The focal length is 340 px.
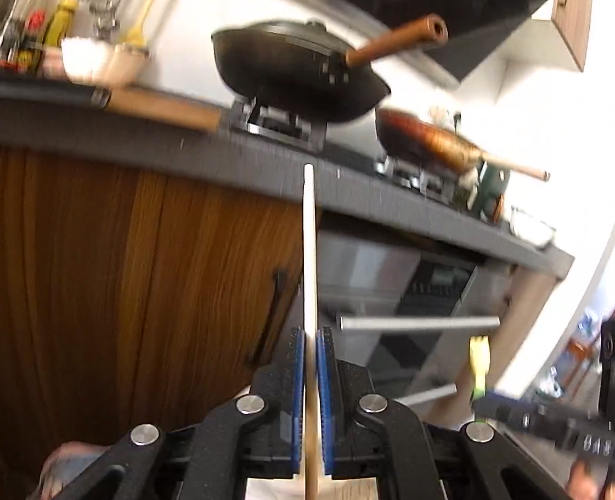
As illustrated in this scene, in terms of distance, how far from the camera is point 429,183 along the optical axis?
81.8cm

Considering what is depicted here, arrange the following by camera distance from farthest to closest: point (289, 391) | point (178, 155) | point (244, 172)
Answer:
point (244, 172)
point (178, 155)
point (289, 391)

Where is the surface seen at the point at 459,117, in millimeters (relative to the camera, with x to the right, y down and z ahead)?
(583, -514, 1136)

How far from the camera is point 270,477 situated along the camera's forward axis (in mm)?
66

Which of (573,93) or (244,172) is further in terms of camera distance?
(573,93)

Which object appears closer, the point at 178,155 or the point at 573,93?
the point at 178,155

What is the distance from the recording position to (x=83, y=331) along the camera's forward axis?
1.075 ft

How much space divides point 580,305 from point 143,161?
4.215 ft

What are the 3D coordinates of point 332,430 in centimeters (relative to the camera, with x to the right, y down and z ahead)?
(0.6, 4.3, 7.3)

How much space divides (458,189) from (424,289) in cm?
63.2

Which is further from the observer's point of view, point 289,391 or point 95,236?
point 95,236

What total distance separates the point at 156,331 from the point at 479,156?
764 millimetres

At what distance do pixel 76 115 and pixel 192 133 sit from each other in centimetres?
10.9

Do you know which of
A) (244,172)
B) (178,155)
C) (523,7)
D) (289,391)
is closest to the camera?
(289,391)

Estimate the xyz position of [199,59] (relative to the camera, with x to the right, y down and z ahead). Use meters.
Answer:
(-0.272, -0.485, 0.728)

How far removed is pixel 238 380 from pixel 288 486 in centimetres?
33.6

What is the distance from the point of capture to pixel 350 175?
1.205 ft

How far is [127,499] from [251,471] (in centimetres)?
3.0

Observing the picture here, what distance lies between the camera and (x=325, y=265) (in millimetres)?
445

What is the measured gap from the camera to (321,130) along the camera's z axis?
616mm

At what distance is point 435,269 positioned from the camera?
1.845ft

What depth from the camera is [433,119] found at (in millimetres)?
734

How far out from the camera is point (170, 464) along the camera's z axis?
2.38 inches
